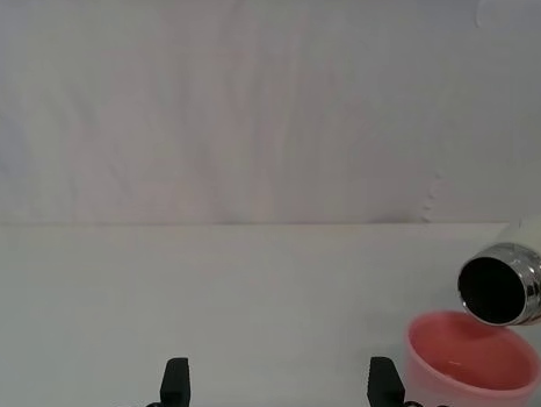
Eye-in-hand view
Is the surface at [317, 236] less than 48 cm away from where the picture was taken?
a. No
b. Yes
a
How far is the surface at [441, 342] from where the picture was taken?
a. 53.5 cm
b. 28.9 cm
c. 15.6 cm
b
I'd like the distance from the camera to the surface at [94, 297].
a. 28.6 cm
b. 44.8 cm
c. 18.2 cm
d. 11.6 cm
b
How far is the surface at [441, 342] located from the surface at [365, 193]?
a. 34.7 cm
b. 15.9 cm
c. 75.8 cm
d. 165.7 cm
a
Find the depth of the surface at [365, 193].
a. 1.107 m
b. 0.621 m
b
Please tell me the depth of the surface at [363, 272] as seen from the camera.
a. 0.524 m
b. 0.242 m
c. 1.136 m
a
